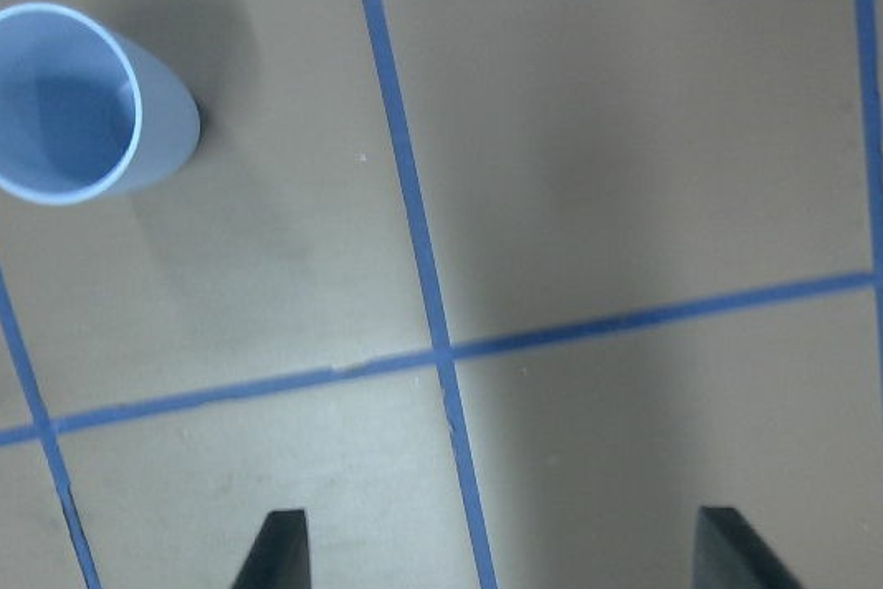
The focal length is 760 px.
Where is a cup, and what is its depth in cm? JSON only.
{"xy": [71, 116], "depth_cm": 40.9}
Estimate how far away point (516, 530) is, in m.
0.464
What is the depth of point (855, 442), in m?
0.449
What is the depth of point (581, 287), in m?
0.443
